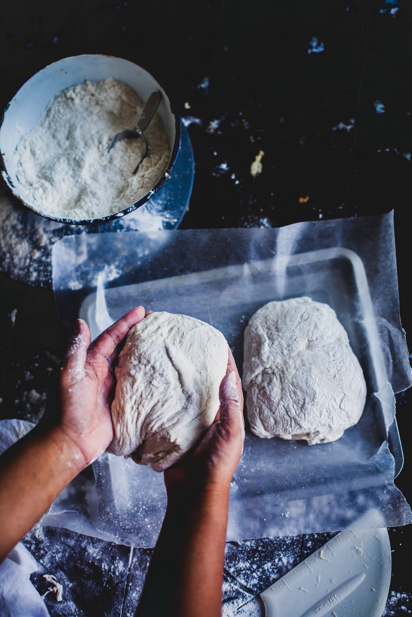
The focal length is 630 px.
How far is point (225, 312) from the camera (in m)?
0.753
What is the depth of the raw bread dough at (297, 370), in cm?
69.8
